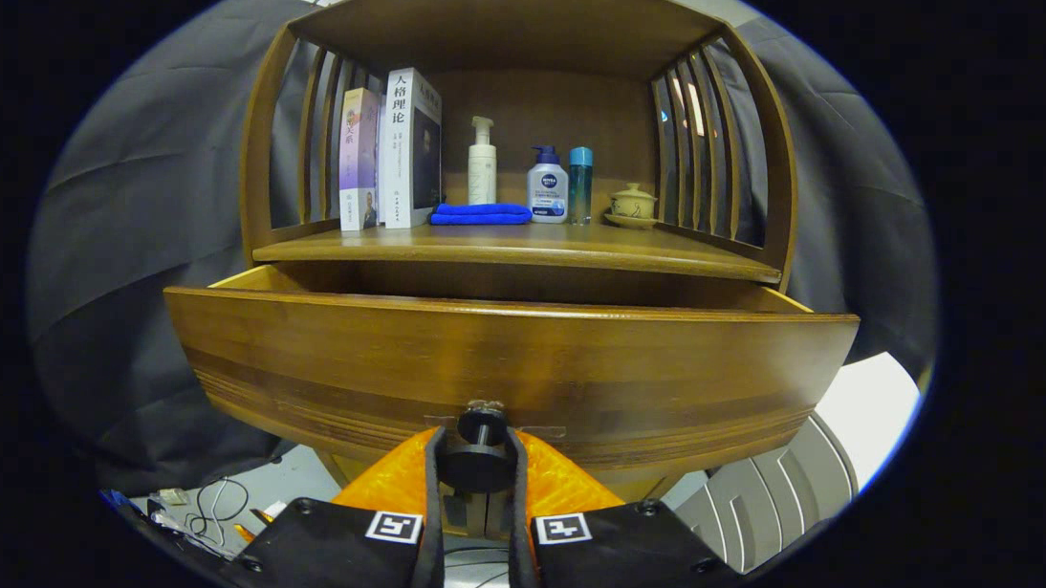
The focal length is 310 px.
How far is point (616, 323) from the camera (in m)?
0.13
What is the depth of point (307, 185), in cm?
33.4
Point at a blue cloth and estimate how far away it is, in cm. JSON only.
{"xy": [488, 213], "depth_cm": 39.5}
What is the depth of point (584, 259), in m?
0.23
